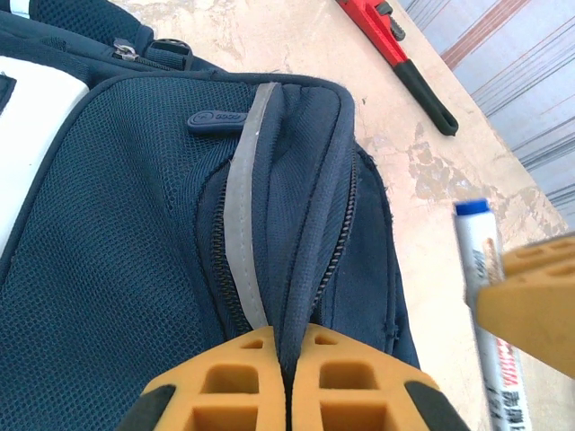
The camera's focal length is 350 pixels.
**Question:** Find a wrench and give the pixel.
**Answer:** <395, 54>

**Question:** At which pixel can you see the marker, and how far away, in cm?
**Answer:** <485, 287>, 13 cm

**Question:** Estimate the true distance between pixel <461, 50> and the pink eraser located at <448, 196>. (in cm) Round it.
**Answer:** Not in view

